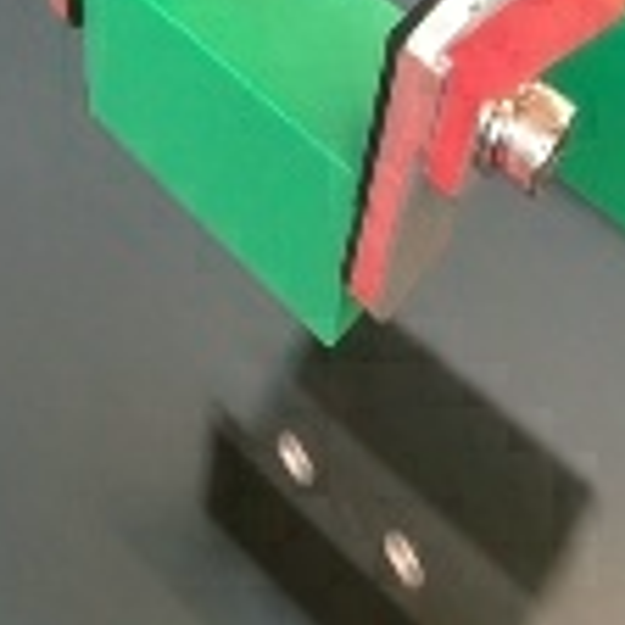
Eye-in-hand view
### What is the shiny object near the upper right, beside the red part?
It appears to be the head of a metal bolt or screw.

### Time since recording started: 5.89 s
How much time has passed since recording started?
5.89 seconds have passed since recording started.

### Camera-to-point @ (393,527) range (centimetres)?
35.4 centimetres

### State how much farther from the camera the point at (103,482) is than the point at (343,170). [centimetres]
21.4 centimetres

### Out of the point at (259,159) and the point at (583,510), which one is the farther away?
the point at (583,510)

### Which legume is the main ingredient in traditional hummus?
Chickpeas

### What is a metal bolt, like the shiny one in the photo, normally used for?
It is normally used to fasten parts together.

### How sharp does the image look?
Blurry and low-resolution

